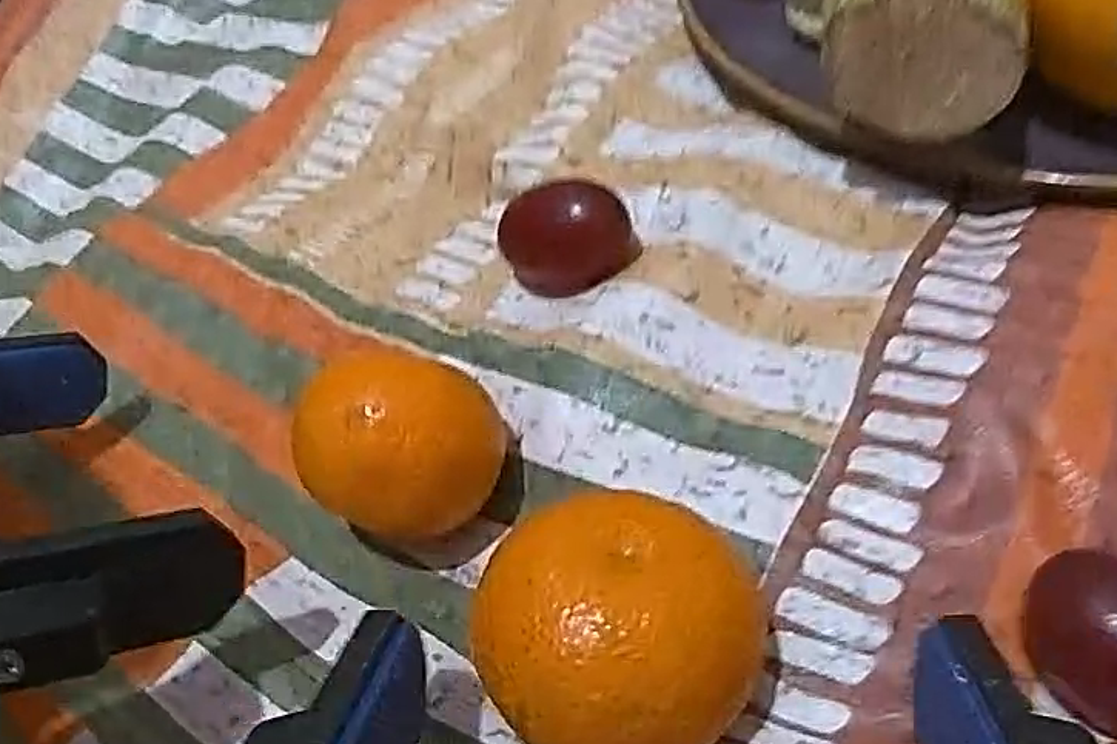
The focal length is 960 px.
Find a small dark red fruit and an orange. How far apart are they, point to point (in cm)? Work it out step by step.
Small dark red fruit: pixel (1106, 643), depth ≈ 10.8 cm
Orange: pixel (618, 621), depth ≈ 10.9 cm
Offset in the image plane ≈ 6.1 cm
Depth offset = 10.9 − 10.8 = 0.1 cm
Distance = √(offset in the image plane² + depth offset²) = √(6.1² + 0.1²) = 6.1 cm
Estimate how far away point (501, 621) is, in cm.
11.4
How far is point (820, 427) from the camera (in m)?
0.15
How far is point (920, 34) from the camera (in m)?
0.14
